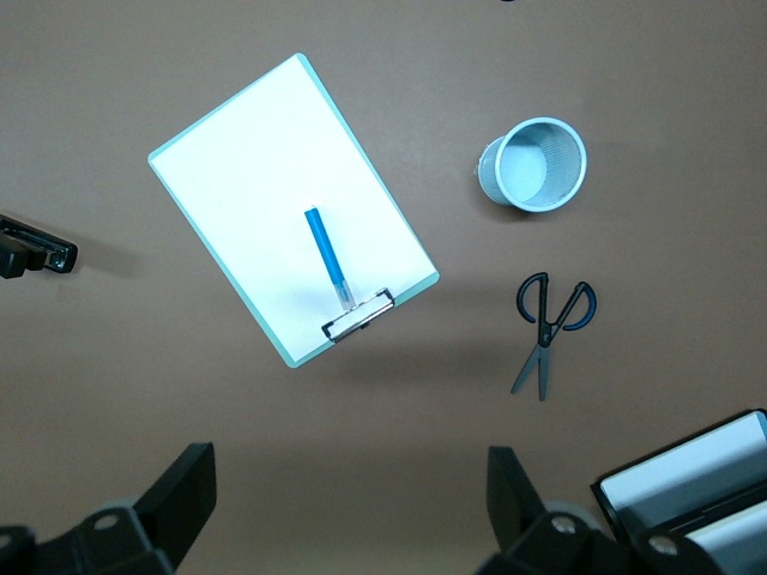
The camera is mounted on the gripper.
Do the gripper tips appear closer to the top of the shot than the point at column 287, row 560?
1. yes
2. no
1.
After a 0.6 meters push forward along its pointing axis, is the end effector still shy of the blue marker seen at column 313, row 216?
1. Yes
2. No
2.
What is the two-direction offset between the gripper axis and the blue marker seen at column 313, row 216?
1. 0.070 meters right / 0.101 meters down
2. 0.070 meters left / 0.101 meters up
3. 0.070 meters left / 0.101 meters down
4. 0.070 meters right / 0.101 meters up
2.
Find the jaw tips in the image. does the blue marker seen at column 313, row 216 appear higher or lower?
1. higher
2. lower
1.
